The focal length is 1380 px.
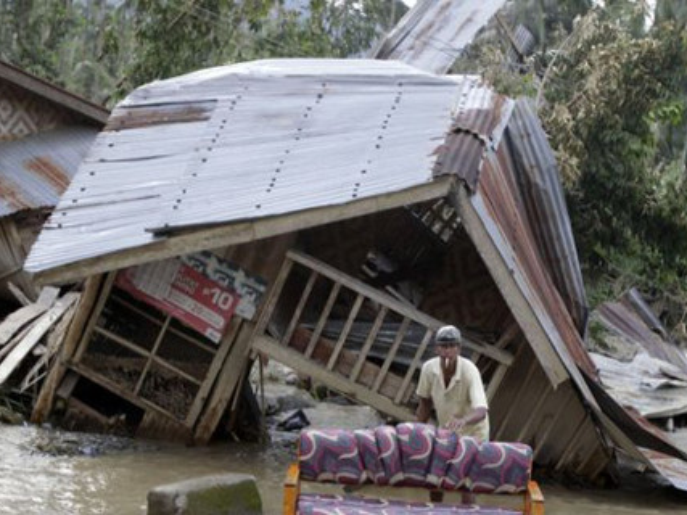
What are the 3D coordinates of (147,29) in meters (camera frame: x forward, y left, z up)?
(22.29, 3.17, 3.68)

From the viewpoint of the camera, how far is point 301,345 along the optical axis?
1236 cm

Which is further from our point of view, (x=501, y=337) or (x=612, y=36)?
(x=612, y=36)

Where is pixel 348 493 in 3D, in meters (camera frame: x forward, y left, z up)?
(9.90, -0.03, -1.69)

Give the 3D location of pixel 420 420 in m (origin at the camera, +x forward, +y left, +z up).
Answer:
(9.34, -0.52, -1.10)

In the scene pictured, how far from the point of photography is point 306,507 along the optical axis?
25.5ft

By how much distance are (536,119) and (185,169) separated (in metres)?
5.20

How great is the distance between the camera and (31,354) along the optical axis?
1420 centimetres

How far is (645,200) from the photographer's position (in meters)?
19.5

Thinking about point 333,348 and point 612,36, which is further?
point 612,36

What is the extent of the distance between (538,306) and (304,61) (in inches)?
247

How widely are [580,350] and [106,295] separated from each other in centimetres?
434

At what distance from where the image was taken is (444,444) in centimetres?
832

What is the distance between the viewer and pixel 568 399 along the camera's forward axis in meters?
12.5

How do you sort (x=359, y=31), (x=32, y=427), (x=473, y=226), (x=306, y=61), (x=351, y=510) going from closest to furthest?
1. (x=351, y=510)
2. (x=473, y=226)
3. (x=32, y=427)
4. (x=306, y=61)
5. (x=359, y=31)

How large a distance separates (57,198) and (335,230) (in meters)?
7.27

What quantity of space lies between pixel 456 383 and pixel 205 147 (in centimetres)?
460

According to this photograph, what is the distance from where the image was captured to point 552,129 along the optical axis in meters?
19.3

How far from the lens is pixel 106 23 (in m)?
27.9

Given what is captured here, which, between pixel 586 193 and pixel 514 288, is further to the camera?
pixel 586 193

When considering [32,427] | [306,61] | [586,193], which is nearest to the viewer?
[32,427]

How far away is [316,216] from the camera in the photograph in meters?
11.2

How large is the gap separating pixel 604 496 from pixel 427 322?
239 cm
